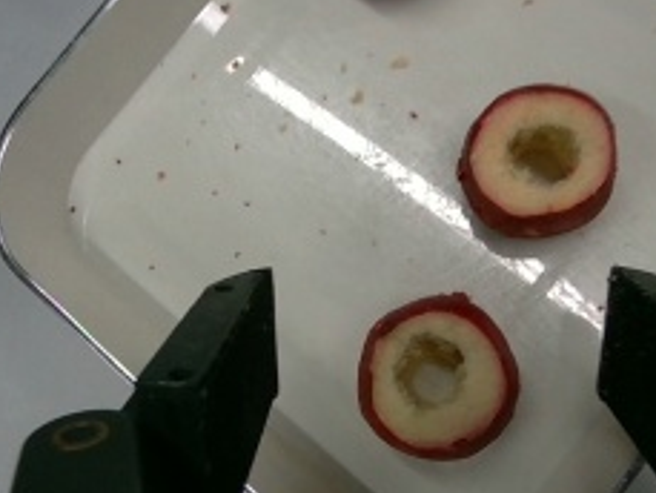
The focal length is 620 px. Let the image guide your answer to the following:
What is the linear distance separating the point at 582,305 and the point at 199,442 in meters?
0.087

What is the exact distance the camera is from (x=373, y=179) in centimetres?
14.2

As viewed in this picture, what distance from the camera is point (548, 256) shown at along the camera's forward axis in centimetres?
12.8

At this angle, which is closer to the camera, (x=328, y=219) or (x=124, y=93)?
(x=328, y=219)

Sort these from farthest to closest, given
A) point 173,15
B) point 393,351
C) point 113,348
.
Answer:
1. point 173,15
2. point 113,348
3. point 393,351

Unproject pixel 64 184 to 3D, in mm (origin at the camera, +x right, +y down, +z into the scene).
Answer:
(-65, -15, 161)

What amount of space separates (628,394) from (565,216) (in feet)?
0.128

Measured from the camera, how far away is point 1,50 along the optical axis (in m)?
0.182

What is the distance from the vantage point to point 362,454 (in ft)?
0.424

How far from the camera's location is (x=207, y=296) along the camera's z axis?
0.301 feet

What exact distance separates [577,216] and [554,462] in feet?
0.160

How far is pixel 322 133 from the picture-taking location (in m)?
0.148

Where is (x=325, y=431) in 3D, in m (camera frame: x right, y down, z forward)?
(0.000, 0.040, 0.132)

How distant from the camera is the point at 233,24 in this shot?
16.2 centimetres

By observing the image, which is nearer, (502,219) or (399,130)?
(502,219)

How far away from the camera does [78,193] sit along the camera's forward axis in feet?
0.529

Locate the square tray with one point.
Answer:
(50, 127)

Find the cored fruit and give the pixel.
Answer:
(439, 374)

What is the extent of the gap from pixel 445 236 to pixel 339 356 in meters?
0.035
